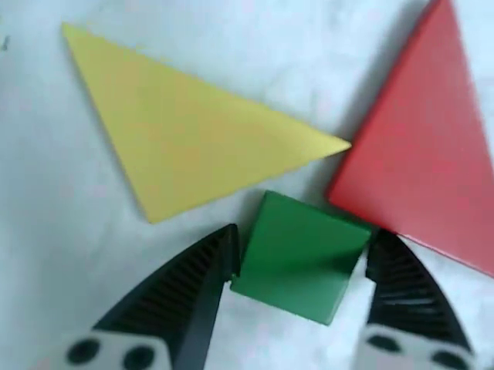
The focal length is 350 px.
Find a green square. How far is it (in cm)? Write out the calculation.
Location: (298, 266)
Edges: (248, 239), (350, 276)
Apparent span = sqrt((350 - 248)^2 + (276 - 239)^2) = 109 px
True span ≈ 3.5 cm
Depth = focal length * true span / apparent span = 350 * 3.5 / 109 = 11.2 cm
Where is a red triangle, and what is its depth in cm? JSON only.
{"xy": [424, 146], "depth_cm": 11.4}
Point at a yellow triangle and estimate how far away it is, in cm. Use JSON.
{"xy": [193, 146], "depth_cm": 12.2}
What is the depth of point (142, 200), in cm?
12.8
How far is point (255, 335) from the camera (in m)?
0.140
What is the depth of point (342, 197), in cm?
11.9
